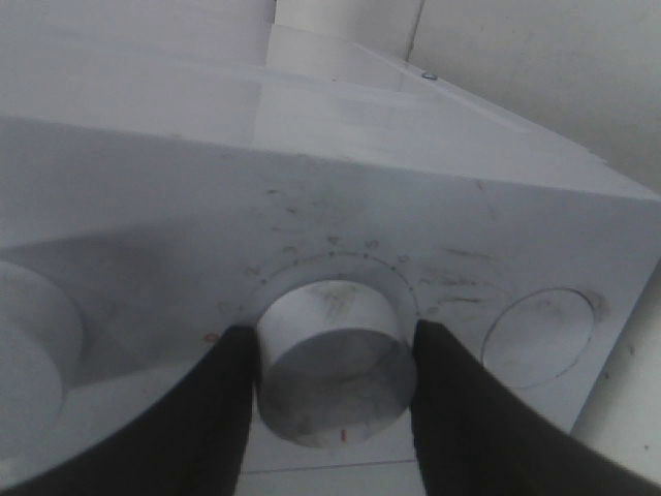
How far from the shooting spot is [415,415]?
0.367ft

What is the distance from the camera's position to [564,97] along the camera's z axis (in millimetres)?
214

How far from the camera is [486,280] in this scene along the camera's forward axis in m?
0.134

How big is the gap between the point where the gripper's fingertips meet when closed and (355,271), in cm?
2.2

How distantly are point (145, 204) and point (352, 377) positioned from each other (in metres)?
0.057

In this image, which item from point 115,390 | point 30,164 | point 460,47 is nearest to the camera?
point 30,164

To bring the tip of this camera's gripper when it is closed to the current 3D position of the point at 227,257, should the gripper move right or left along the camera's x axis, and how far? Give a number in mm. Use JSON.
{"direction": "left", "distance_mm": 23}

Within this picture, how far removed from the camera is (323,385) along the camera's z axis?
0.112 m

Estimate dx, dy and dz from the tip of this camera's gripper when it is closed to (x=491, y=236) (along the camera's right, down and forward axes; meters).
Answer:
(0.040, -0.029, 0.008)

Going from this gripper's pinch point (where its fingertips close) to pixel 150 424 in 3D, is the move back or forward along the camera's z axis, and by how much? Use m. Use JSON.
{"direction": "back", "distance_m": 0.044}

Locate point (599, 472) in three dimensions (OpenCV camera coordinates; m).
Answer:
(0.033, 0.030, 0.064)

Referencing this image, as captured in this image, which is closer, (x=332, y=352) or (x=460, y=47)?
(x=332, y=352)

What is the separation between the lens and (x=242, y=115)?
0.399 feet

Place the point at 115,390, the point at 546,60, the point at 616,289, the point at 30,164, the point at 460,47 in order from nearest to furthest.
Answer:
the point at 30,164
the point at 115,390
the point at 616,289
the point at 546,60
the point at 460,47

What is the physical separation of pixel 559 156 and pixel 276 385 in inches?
4.36

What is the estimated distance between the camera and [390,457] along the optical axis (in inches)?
6.21

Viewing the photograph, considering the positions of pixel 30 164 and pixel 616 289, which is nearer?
pixel 30 164

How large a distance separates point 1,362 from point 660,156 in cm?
18.9

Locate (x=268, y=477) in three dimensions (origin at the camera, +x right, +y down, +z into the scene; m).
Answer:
(-0.018, 0.072, 0.150)

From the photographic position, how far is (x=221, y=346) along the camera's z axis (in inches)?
4.02

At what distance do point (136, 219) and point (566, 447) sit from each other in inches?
3.36

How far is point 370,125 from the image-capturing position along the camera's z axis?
0.141 metres

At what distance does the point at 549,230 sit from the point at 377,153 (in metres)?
0.050

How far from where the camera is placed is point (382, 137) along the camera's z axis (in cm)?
13.3

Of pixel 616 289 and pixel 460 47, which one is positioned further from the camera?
pixel 460 47

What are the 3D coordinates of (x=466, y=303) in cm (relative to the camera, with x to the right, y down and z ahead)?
(3.6, 2.0, 13.6)
